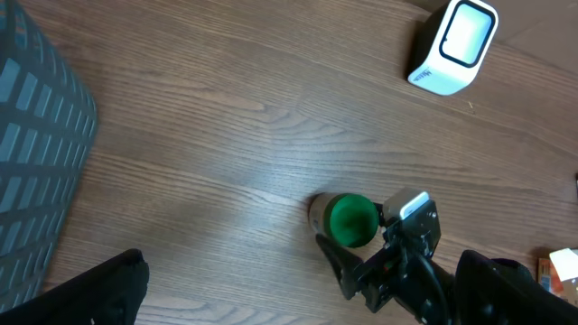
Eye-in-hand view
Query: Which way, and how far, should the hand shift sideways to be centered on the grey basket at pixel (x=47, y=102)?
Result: 0.19 meters to the left
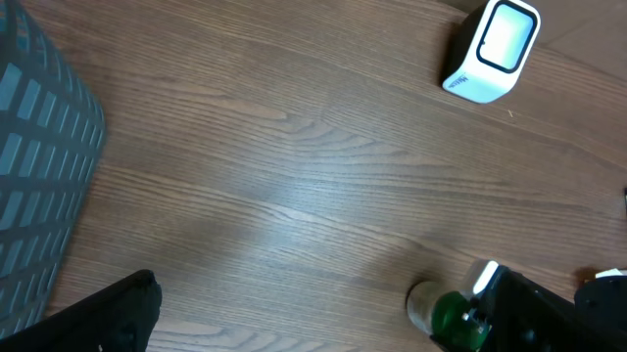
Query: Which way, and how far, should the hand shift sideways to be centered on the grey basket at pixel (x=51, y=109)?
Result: 0.19 meters to the left
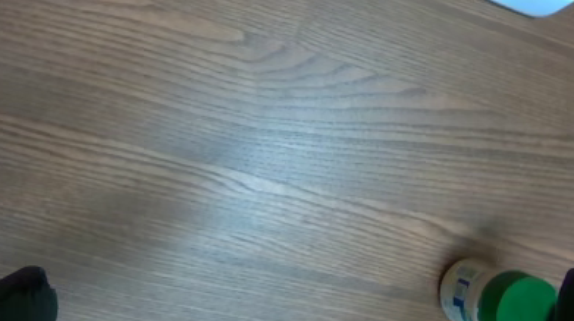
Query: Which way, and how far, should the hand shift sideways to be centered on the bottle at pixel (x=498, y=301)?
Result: 0.17 meters to the right
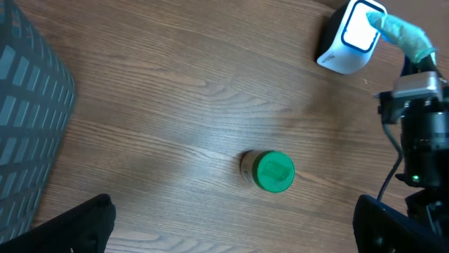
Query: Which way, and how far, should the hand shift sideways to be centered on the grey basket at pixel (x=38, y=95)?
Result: 0.20 meters to the left
